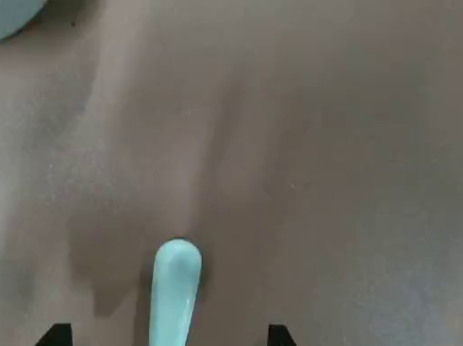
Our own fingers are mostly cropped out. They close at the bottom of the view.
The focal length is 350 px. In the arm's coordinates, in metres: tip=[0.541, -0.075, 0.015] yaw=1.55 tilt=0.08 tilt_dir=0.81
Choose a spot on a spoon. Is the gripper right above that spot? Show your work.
Spoon: pixel (172, 308)
Going straight down, the gripper lands at: (172, 319)
Error right in the image ~ 0.001 m
Error up in the image ~ 0.006 m
Image right, in the arm's axes = (cos(yaw), sin(yaw)) = (cos(1.55), sin(1.55)) = (0.021, 1.000)
Image up, in the arm's axes = (-sin(yaw), cos(yaw)) = (-1.000, 0.021)
Move = error right * image right + error up * image up = 0.001 * (0.021, 1.000) + 0.006 * (-1.000, 0.021) = (-0.006, 0.001) m
New position = tip + move = (0.541, -0.075) + (-0.006, 0.001) = (0.535, -0.074) m
Distance to move = sqrt((-0.006)**2 + 0.001**2) = 0.006 m
Lined up (within 0.02 m)? 0.006 < 0.02, so yes
